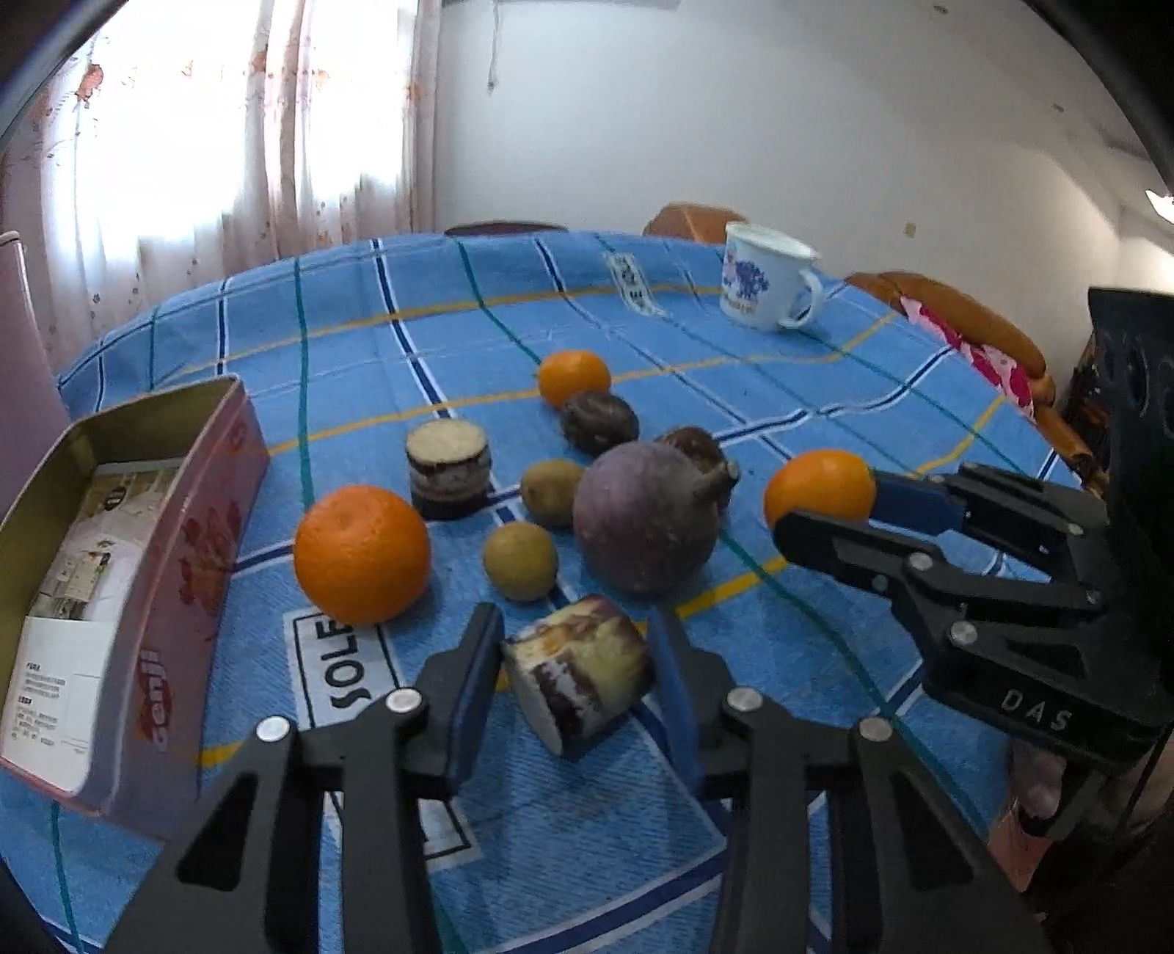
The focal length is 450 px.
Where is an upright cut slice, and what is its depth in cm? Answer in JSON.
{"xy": [450, 470], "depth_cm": 16.2}
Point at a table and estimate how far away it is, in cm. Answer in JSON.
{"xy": [636, 828], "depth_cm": 9.4}
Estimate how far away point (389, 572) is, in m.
0.12
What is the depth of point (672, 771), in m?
0.10
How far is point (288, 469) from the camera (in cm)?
18.9
